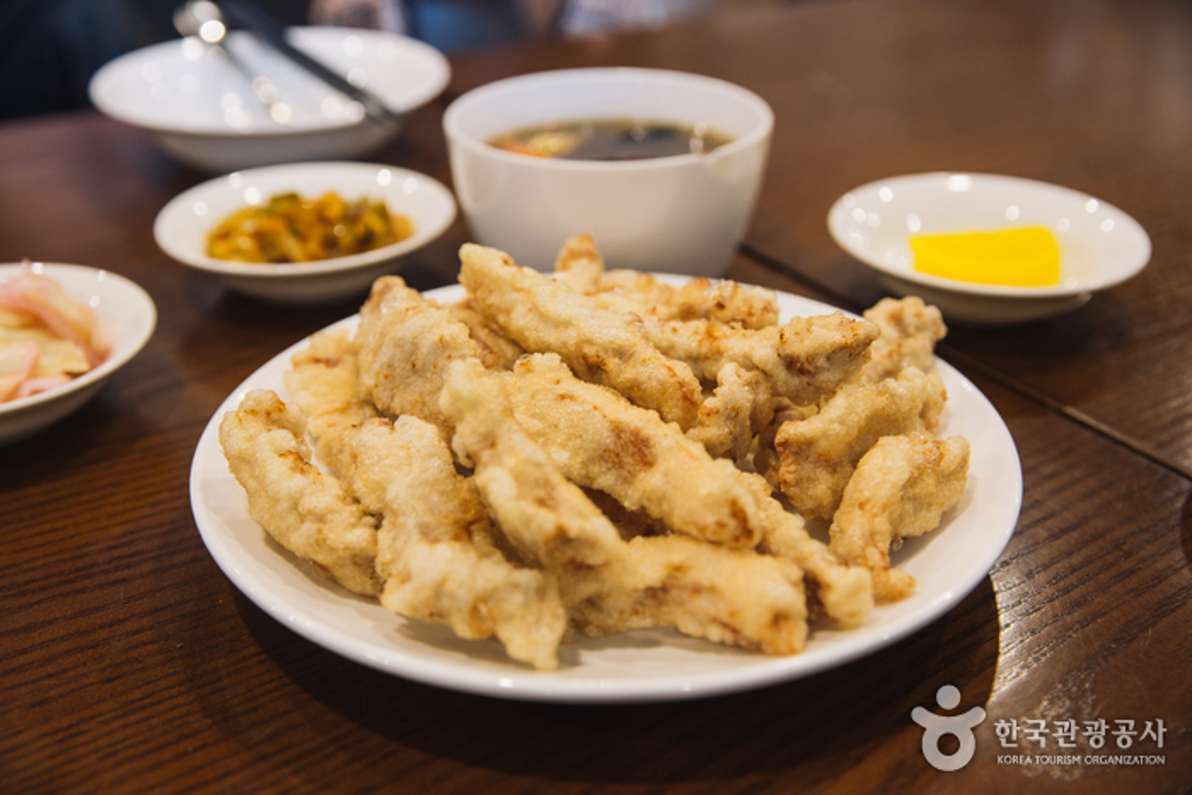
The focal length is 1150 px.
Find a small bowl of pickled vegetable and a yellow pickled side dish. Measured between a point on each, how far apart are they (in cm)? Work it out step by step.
Small bowl of pickled vegetable: at (988, 244), depth ≈ 43.2 cm
Yellow pickled side dish: at (306, 229), depth ≈ 45.3 cm
Difference in the image plane ≈ 26.1 cm
Depth difference = 45.3 - 43.2 = 2.1 cm
Distance = √(difference in the image plane² + depth difference²) = √(26.1² + 2.1²) = 26.2 cm
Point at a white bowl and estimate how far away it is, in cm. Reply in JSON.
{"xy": [241, 120], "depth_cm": 59.1}
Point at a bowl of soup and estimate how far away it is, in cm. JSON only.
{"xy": [611, 164], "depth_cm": 41.0}
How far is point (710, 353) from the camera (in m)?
0.328
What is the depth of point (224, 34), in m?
0.620
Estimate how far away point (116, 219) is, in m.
0.518
